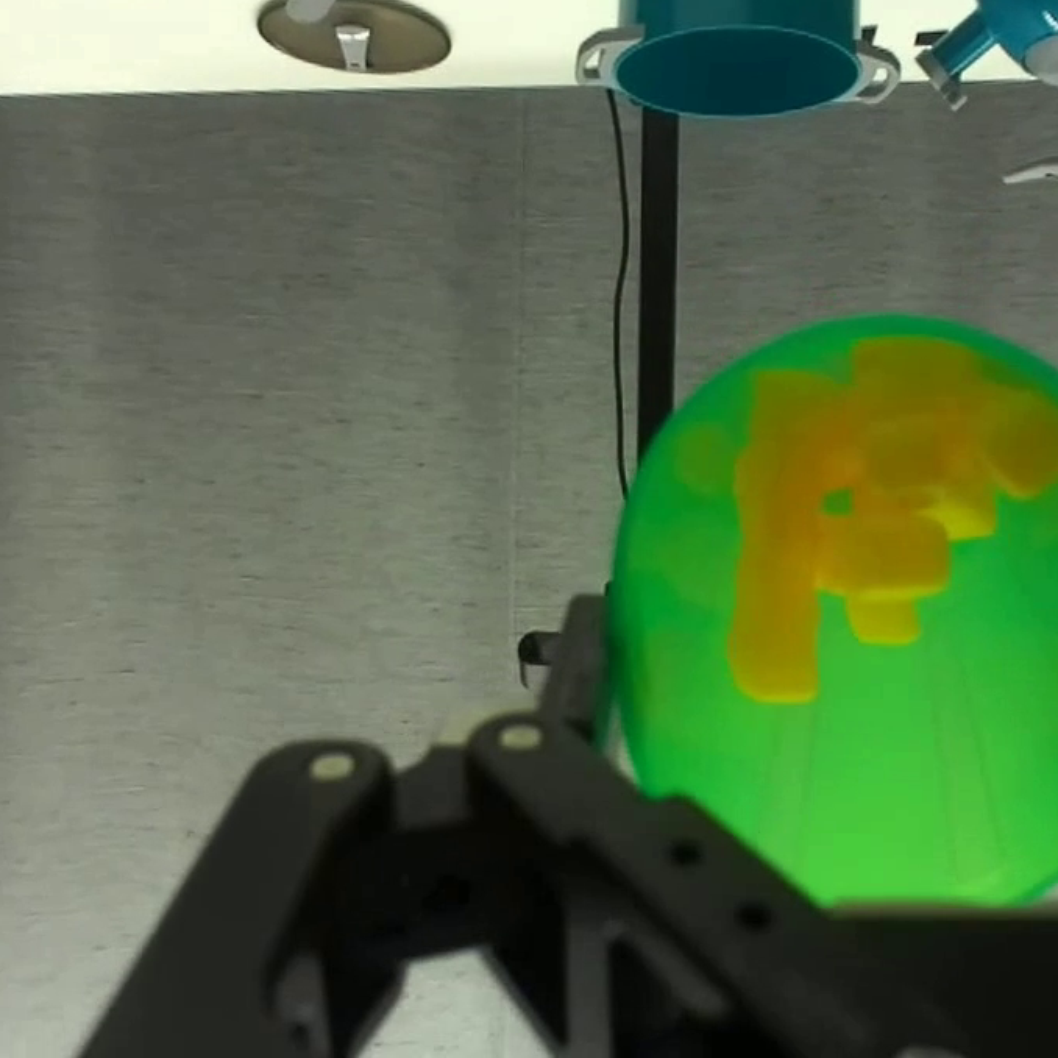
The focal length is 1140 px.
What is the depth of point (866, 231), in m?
1.084
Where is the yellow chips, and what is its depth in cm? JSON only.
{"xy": [782, 589], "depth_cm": 15.5}
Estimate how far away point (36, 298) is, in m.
1.087
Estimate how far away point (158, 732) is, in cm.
106.5
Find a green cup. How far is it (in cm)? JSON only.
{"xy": [960, 779], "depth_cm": 15.2}
